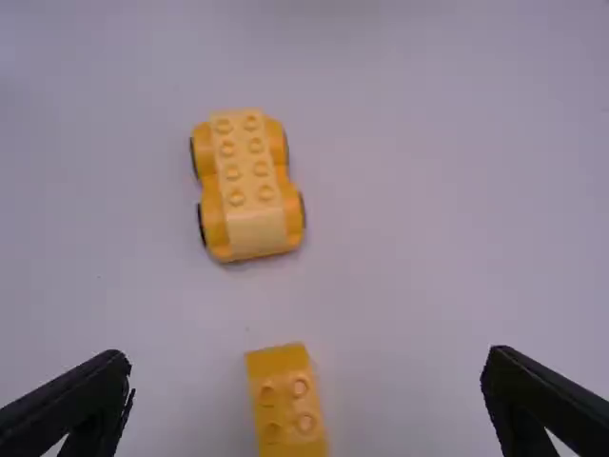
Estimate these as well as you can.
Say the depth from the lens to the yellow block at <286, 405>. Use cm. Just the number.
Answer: 17.7
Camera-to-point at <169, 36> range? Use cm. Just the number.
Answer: 30.0
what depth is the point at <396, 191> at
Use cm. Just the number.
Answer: 26.5
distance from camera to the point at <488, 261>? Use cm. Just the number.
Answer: 25.1
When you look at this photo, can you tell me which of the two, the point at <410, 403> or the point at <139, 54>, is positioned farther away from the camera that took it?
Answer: point at <139, 54>
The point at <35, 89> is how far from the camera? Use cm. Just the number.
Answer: 26.4
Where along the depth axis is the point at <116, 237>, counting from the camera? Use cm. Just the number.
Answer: 22.8
